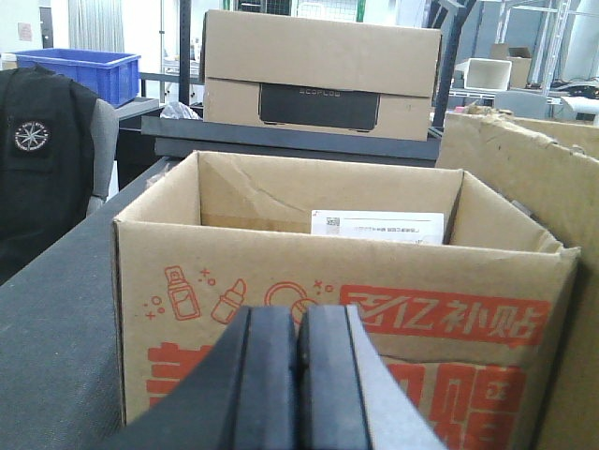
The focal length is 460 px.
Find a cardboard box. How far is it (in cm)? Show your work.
Pixel: (279, 70)
Edge pixels: (204, 65), (433, 86)
Size in pixels = √((433 - 204)² + (86 - 65)²) = 230 px
True size ≈ 45.3 cm
Depth = focal length × true size / size in pixels = 460 × 45.3 / 230 = 90.6 cm
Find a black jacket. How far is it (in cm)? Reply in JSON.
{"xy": [47, 110], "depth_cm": 104.6}
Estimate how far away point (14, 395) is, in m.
0.308
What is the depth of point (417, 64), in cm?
89.4
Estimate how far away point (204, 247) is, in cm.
20.6
